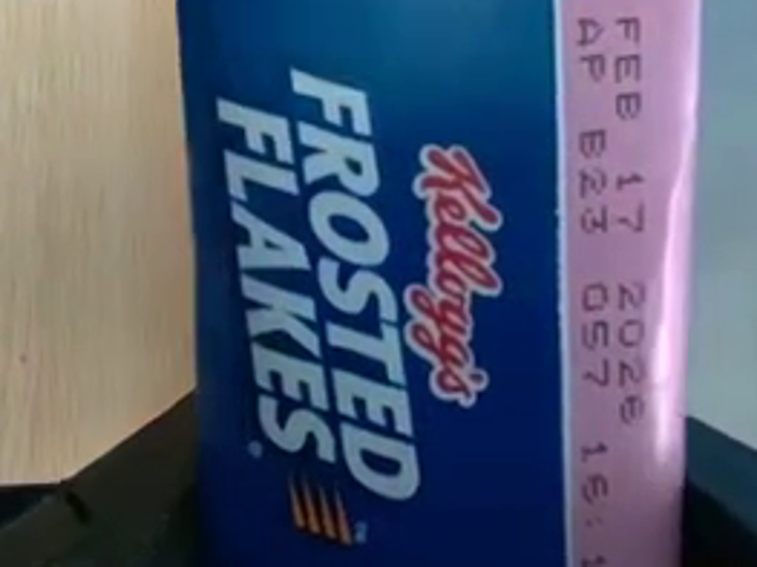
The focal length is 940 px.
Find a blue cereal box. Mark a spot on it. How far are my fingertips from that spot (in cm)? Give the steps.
Where the fingertips would meet: pixel (423, 405), depth ~ 10.9 cm
Blue cereal box: pixel (438, 1), depth ~ 6.8 cm
Ahead = object depth - fingertip depth = 6.8 - 10.9 = -4.1 cm
Right of the fingertips ~ -0.3 cm
Down from the fingertips ~ -3.6 cm
Total distance = sqrt(ahead**2 + right**2 + down**2) = sqrt((-4.1)**2 + (-0.3)**2 + (-3.6)**2) = 5.5 cm
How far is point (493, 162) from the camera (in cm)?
6.9
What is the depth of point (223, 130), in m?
0.070
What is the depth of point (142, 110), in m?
0.197
